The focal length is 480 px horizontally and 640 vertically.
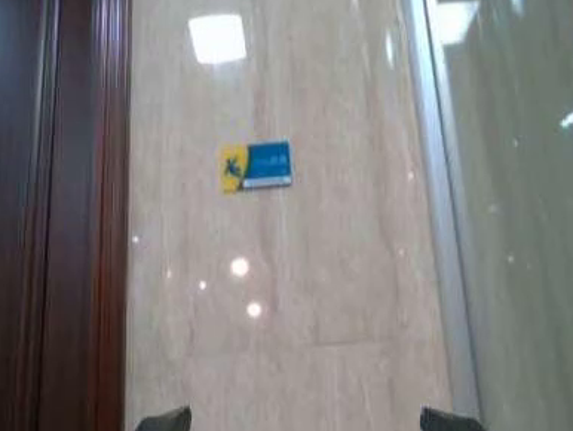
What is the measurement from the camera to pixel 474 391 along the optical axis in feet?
2.291

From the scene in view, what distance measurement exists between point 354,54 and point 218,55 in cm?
23.9

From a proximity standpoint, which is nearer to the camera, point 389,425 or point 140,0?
point 389,425

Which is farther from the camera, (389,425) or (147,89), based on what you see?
(147,89)

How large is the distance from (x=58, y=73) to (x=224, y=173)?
412 millimetres

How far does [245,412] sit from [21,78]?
0.680 metres

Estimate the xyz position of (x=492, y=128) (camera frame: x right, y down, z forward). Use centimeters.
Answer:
(32.5, -10.2, 76.9)

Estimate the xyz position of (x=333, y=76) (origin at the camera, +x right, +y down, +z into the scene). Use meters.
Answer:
(0.083, -0.181, 0.858)

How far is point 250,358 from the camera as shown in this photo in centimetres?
72.7

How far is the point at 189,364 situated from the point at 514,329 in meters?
0.482

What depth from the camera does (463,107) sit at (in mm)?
807

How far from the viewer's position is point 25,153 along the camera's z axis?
3.023ft

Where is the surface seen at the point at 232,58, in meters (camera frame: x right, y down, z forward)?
(-0.094, -0.208, 0.871)

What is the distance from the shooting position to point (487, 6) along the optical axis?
79.8cm

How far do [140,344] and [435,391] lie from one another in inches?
17.79

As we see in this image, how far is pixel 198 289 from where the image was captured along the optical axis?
2.488 ft

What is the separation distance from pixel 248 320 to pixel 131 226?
0.227 meters

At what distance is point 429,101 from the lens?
82.6 cm

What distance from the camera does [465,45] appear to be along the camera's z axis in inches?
32.47

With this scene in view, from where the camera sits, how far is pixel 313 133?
82.9 cm
